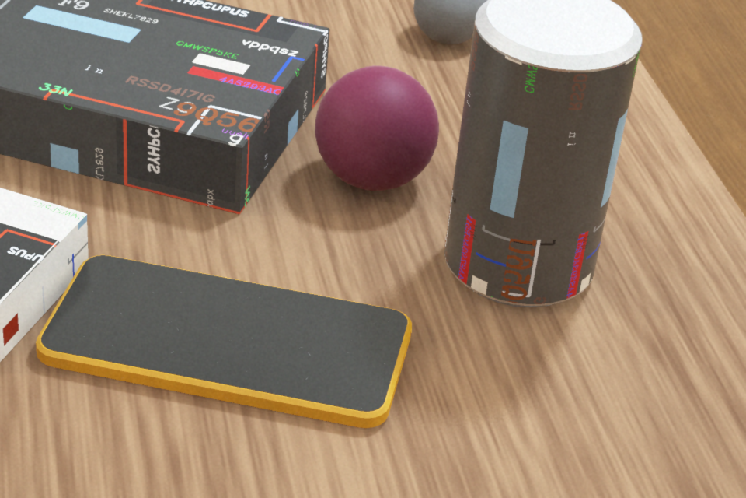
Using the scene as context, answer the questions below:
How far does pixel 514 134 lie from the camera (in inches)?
24.23

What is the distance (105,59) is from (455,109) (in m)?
0.18

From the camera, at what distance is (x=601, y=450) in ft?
1.97

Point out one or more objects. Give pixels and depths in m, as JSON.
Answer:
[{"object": "can", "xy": [538, 146], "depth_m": 0.615}]

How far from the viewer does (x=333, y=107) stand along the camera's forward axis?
69.9 cm

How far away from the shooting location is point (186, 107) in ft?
2.31

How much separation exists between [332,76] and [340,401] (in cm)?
25.7

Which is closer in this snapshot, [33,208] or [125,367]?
[125,367]

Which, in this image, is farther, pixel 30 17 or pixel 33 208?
pixel 30 17

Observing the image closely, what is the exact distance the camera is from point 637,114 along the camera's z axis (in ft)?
2.63

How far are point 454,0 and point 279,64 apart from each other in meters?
0.12

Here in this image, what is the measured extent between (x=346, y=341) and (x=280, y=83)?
15.5 centimetres

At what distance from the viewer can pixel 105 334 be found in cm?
61.8

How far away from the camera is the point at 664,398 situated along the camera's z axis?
62.7 cm

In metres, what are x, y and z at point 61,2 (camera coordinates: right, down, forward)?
(-0.153, -0.121, 0.773)

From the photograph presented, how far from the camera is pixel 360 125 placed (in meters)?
0.69

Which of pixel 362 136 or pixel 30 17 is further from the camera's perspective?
pixel 30 17

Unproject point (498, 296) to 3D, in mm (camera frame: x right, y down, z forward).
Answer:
(53, 20, 661)
